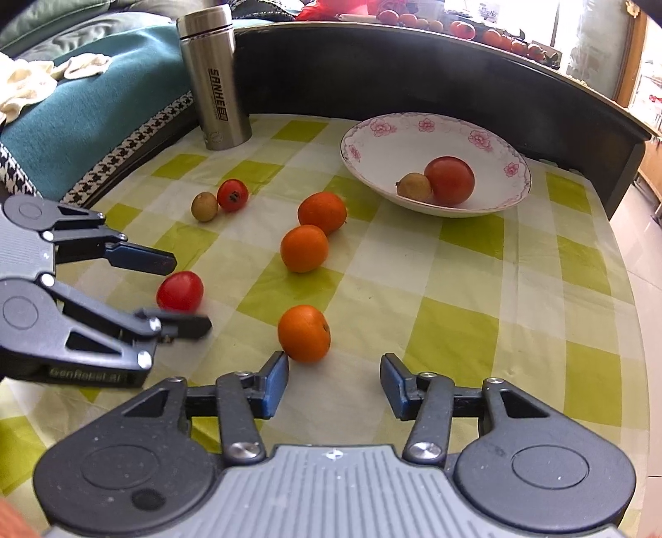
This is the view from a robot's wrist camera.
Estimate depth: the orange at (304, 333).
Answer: It's about 149 mm away.
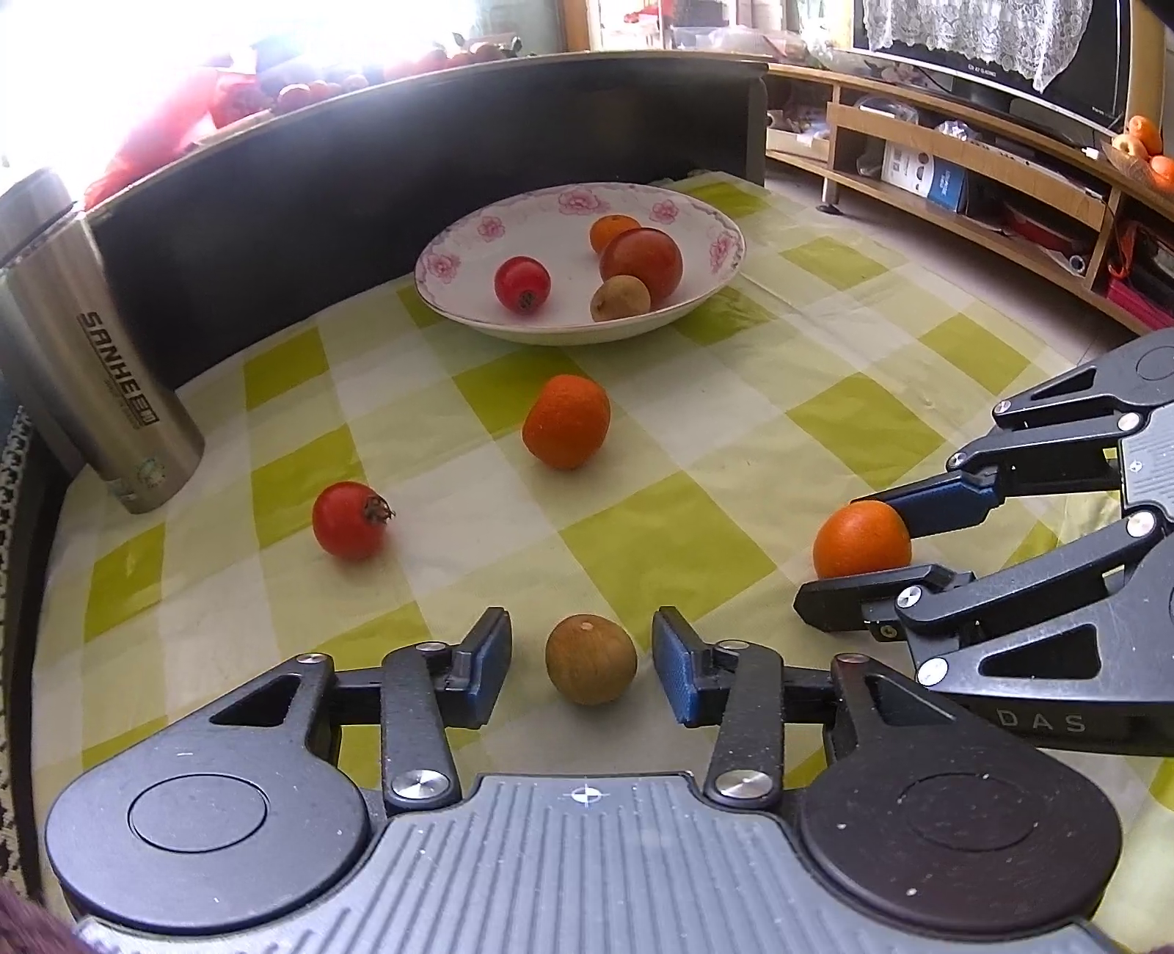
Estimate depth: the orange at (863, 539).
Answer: It's about 149 mm away.
